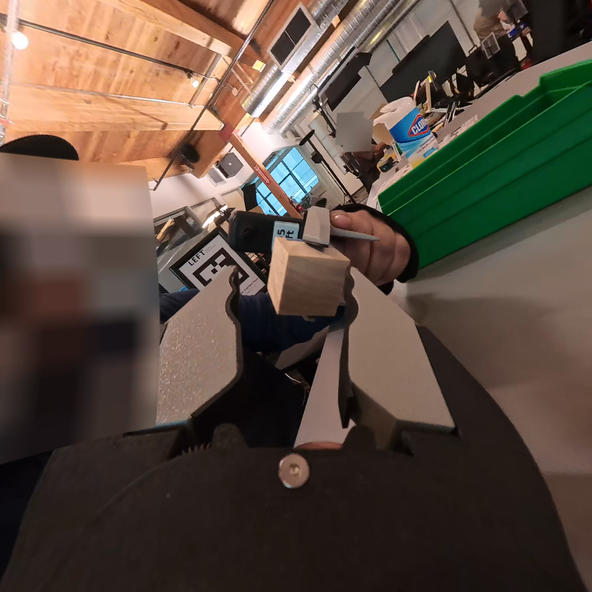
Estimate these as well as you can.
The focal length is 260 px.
Which is at less depth: point [572, 373] or point [465, 260]? Tell me briefly.
Point [572, 373], I think.
need distance point [167, 534] to point [479, 33]
In centimetres, please. Tell me briefly.
~581.0 centimeters
What is the Euclidean distance between point [208, 363] and point [572, 373]? In centimetres, please. Answer in a sentence.
They're about 22.4 centimeters apart.
Need to know the nearer one: point [305, 44] or point [208, 363]. Tell me briefly.
Point [208, 363], by the look of it.
